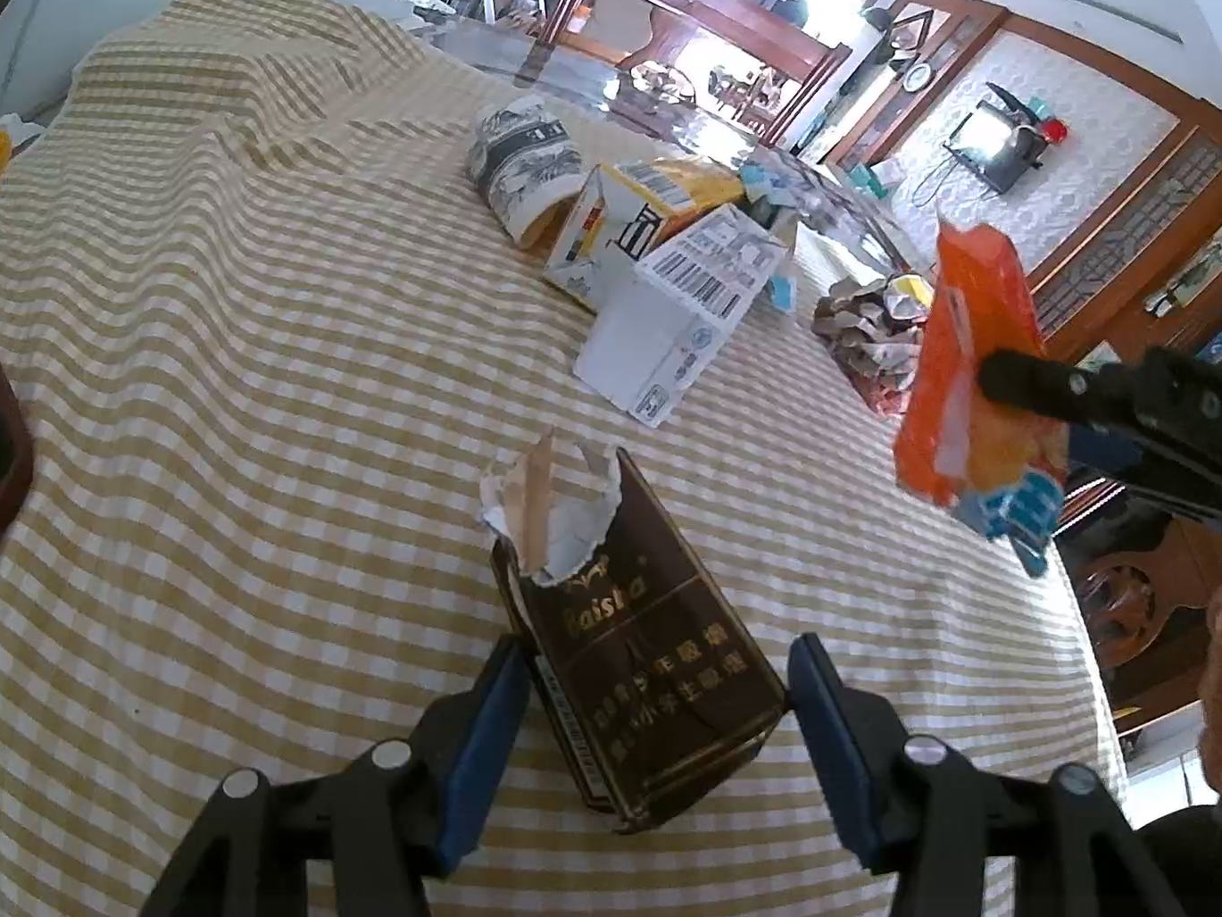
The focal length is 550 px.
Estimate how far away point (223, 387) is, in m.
0.119
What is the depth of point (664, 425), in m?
0.206
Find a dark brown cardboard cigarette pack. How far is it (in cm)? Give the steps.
Position in the image: (639, 661)
Endpoints: (544, 704), (717, 587)
Size in pixels = sqrt((717 - 544)^2 + (704 - 587)^2) = 209 px
Physical size: about 4.4 cm
Depth = focal length * physical size / size in pixels = 550 * 4.4 / 209 = 11.6 cm
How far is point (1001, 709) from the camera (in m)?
0.227
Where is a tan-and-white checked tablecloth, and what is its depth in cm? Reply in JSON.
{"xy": [220, 393], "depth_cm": 11.7}
